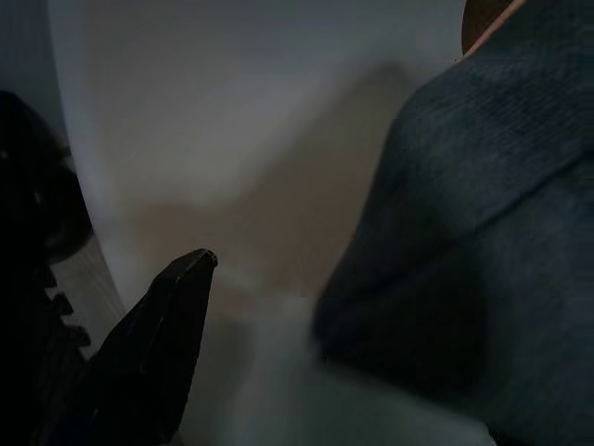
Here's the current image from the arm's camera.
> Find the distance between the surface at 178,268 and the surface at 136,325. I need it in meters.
0.022 m
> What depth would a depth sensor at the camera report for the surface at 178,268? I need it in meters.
0.096 m
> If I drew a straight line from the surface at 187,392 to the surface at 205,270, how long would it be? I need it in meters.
0.030 m
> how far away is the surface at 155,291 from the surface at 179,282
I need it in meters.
0.006 m
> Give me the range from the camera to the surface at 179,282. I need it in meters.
0.086 m
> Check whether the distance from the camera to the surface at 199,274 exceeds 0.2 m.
no
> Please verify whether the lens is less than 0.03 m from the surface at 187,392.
no
